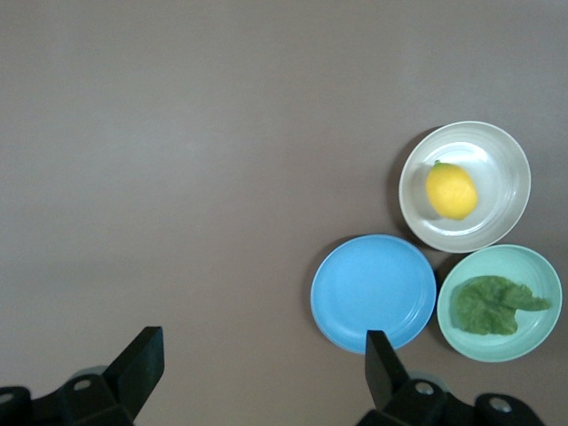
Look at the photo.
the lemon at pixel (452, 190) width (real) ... 2.7 inches
